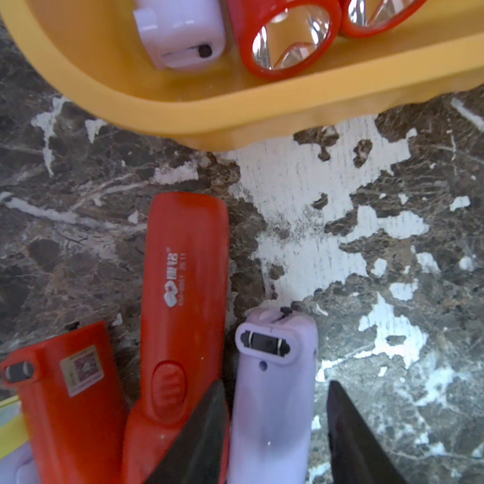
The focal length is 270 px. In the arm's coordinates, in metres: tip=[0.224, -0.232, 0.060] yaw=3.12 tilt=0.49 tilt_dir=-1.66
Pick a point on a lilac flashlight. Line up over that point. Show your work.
Lilac flashlight: at (275, 348)
Where the gripper would land: (274, 373)
Offset right in the image ≈ 0.000 m
Offset up in the image ≈ 0.011 m
Image right, in the arm's axes = (cos(yaw), sin(yaw)) = (cos(3.12), sin(3.12)) = (-1.000, 0.022)
Image up, in the arm's axes = (-sin(yaw), cos(yaw)) = (-0.022, -1.000)
Move = offset right · image right + offset up · image up = 0.000 · (-1.000, 0.022) + 0.011 · (-0.022, -1.000) = (0.000, -0.011) m
Target = tip + move = (0.224, -0.232) + (0.000, -0.011) = (0.224, -0.243) m
Length of the move = √(0.000² + (-0.011)²) = 0.011 m
Lined up already (within 0.02 m)? 0.011 < 0.02, so yes
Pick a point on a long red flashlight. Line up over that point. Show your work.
Long red flashlight: at (185, 267)
Where the gripper would land: (274, 373)
Offset right in the image ≈ -0.035 m
Offset up in the image ≈ 0.041 m
Image right, in the arm's axes = (cos(yaw), sin(yaw)) = (cos(3.12), sin(3.12)) = (-1.000, 0.022)
Image up, in the arm's axes = (-sin(yaw), cos(yaw)) = (-0.022, -1.000)
Move = offset right · image right + offset up · image up = -0.035 · (-1.000, 0.022) + 0.041 · (-0.022, -1.000) = (0.034, -0.042) m
Target = tip + move = (0.224, -0.232) + (0.034, -0.042) = (0.258, -0.274) m
Length of the move = √(0.034² + (-0.042)²) = 0.054 m
Lined up already (within 0.02 m)? 0.054 ≥ 0.02, so no
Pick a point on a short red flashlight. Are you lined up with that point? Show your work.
Short red flashlight: at (68, 389)
Where the gripper would land: (274, 373)
Offset right in the image ≈ -0.086 m
Offset up in the image ≈ -0.007 m
Image right, in the arm's axes = (cos(yaw), sin(yaw)) = (cos(3.12), sin(3.12)) = (-1.000, 0.022)
Image up, in the arm's axes = (-sin(yaw), cos(yaw)) = (-0.022, -1.000)
Move = offset right · image right + offset up · image up = -0.086 · (-1.000, 0.022) + (-0.007) · (-0.022, -1.000) = (0.086, 0.005) m
Target = tip + move = (0.224, -0.232) + (0.086, 0.005) = (0.310, -0.227) m
Length of the move = √(0.086² + 0.005²) = 0.086 m
Lined up (within 0.02 m)? 0.086 ≥ 0.02, so no
